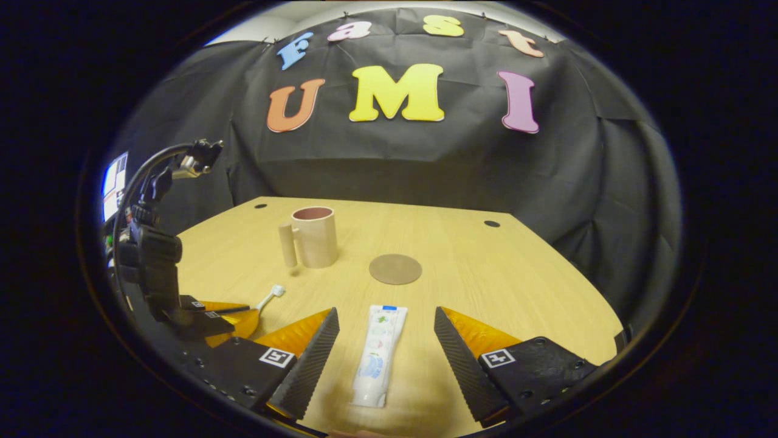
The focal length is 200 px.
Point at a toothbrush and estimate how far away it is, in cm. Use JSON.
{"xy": [270, 295], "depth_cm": 23.5}
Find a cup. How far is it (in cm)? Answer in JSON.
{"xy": [313, 236], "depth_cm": 29.9}
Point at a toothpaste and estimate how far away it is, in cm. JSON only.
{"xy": [378, 354], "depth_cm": 15.2}
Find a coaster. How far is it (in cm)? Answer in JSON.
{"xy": [395, 269], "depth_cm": 33.1}
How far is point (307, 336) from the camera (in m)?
0.095
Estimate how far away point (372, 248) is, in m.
0.400
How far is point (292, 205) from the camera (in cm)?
66.0
